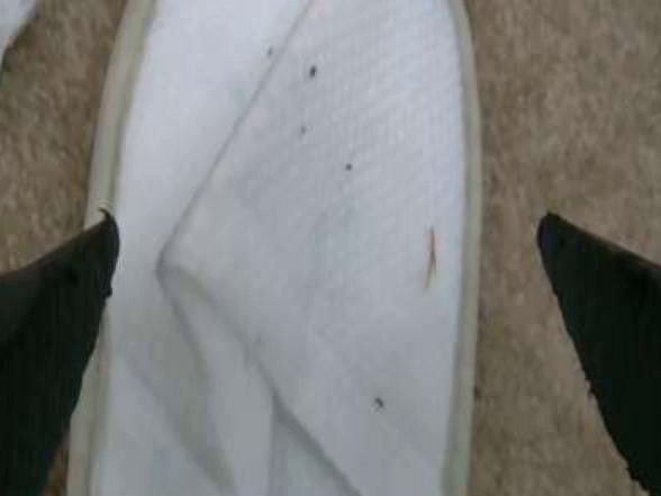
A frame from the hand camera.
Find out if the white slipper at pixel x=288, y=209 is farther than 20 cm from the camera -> nope
